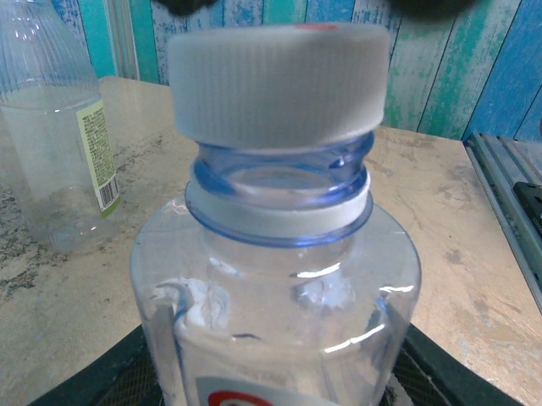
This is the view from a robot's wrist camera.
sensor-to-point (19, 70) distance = 188 mm
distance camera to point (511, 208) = 392 mm
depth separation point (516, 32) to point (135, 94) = 102 mm
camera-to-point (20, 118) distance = 198 mm
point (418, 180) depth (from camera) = 425 mm
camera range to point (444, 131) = 617 mm
